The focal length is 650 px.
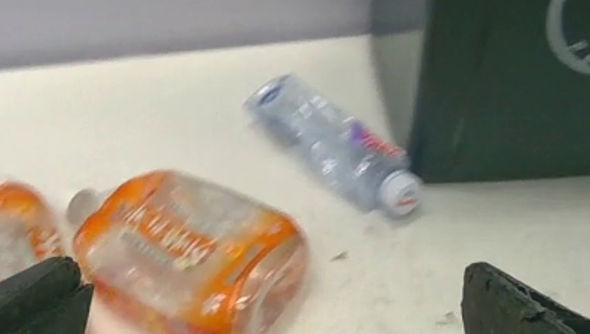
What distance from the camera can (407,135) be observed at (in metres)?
0.52

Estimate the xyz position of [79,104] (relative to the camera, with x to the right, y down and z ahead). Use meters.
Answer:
(-0.208, -0.060, 0.622)

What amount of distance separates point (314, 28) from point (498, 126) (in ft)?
0.87

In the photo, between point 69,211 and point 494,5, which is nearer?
point 494,5

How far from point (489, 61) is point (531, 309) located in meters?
0.35

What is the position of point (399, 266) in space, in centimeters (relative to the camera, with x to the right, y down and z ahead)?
(7.9, 7.6, 49.0)

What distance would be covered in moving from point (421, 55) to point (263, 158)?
0.603 feet

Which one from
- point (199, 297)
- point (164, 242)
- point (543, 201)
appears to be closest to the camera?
point (199, 297)

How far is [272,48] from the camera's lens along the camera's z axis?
2.237ft

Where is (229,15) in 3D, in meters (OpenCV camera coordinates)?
(-0.067, -0.153, 0.662)

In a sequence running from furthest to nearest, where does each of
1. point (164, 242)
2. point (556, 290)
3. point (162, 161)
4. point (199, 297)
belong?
point (162, 161), point (556, 290), point (164, 242), point (199, 297)

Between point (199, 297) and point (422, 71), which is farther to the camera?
point (422, 71)

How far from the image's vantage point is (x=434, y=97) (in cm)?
46.5

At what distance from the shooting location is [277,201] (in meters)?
0.54

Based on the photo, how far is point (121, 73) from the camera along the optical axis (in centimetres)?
65.5

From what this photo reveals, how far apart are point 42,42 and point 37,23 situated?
0.02 metres

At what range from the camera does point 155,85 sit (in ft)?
2.10

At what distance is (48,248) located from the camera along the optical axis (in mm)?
480

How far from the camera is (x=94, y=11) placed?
2.089ft

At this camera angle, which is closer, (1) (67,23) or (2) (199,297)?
(2) (199,297)

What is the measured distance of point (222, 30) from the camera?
674 millimetres

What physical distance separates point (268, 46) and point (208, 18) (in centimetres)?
6.8

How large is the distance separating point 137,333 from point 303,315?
0.393 feet
